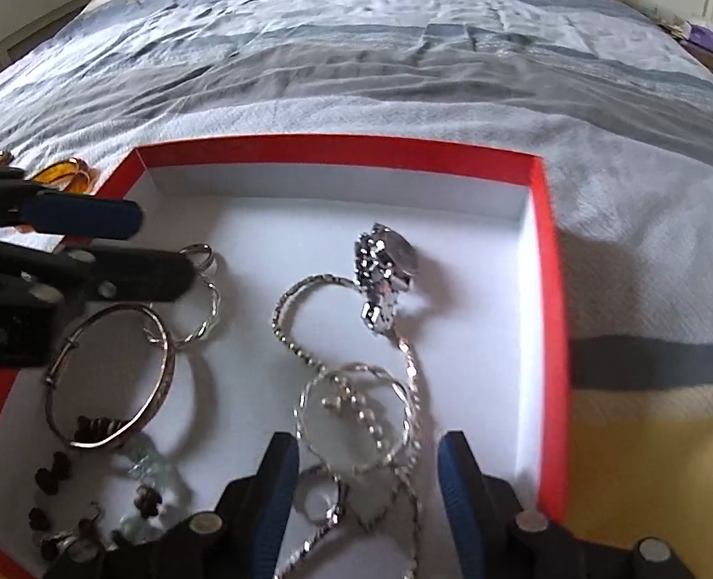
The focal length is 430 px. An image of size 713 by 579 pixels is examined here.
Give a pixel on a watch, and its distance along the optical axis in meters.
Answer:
(384, 267), 0.167 meters

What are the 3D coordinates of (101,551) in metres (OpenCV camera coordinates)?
(-0.050, 0.048, 0.059)

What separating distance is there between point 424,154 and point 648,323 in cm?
12.0

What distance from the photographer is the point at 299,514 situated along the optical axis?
123 mm

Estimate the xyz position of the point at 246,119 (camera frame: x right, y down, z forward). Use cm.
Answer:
(-7.8, -12.2, 28.0)

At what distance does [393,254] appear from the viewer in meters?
0.167

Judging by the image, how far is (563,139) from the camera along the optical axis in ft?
0.781

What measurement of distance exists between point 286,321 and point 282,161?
0.262 ft

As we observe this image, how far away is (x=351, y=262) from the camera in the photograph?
0.182 meters

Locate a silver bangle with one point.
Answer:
[97, 377]

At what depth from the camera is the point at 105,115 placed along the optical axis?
13.33 inches

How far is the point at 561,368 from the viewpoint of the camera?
105mm

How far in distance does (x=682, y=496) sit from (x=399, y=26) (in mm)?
513

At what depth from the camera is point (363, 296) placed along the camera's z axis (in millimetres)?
171

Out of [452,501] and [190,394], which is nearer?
[452,501]

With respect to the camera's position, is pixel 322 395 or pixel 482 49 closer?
pixel 322 395

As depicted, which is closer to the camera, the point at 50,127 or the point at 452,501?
the point at 452,501

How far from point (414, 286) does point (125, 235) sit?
13.2cm

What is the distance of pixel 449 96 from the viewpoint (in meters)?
0.280
